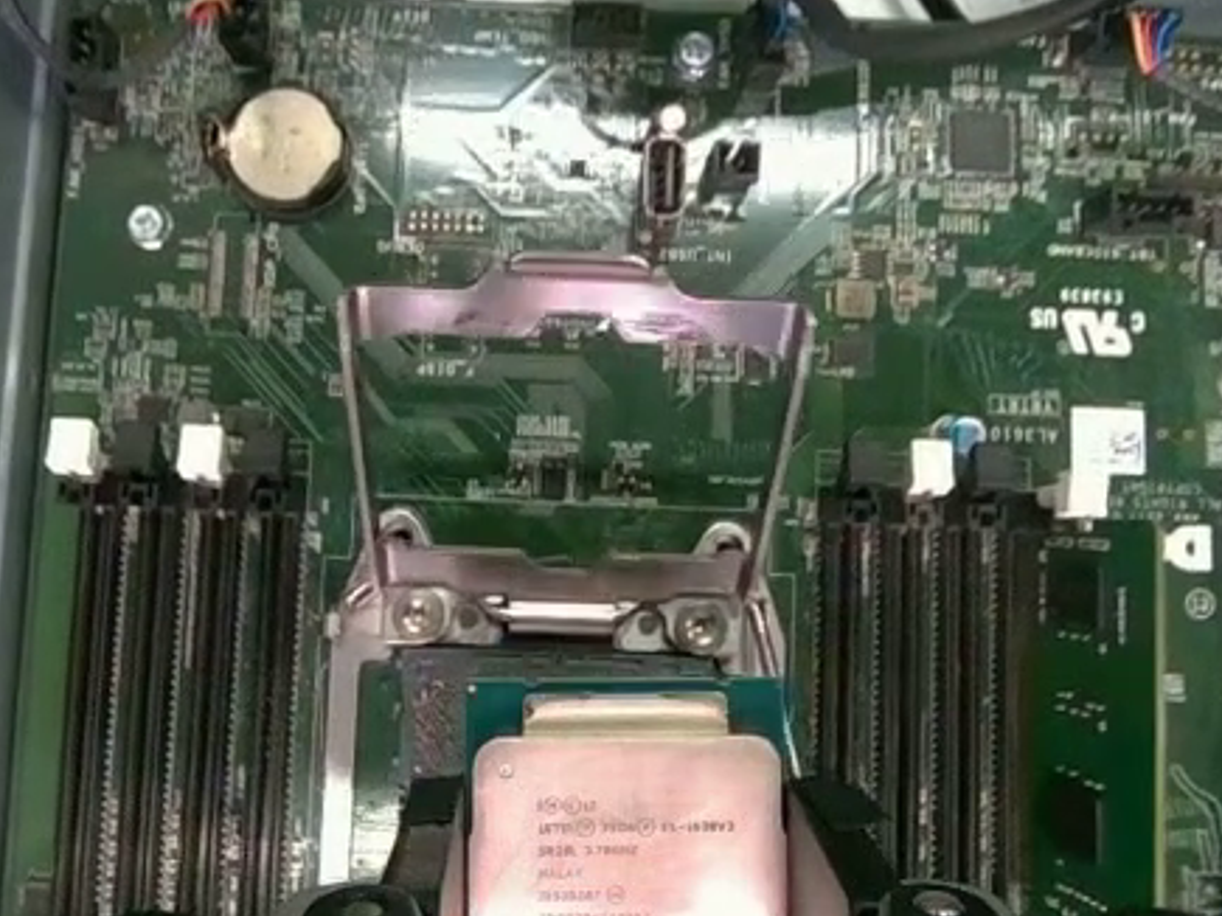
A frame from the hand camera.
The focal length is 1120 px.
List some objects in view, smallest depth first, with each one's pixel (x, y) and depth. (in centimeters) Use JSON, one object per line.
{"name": "black memory slot", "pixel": [953, 799], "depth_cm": 18.4}
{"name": "black memory slot", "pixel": [155, 574], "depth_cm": 18.6}
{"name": "black memory slot", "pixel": [838, 667], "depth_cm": 18.7}
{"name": "metal CPU socket bracket", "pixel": [709, 599], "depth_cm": 18.7}

